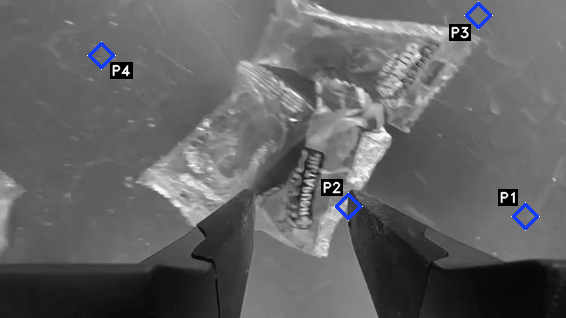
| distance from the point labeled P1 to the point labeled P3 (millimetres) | 82 |
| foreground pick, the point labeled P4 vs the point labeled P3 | point labeled P3 |
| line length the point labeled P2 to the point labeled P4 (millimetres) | 128 |
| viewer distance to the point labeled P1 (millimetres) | 115 |
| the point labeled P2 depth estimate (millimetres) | 108 |
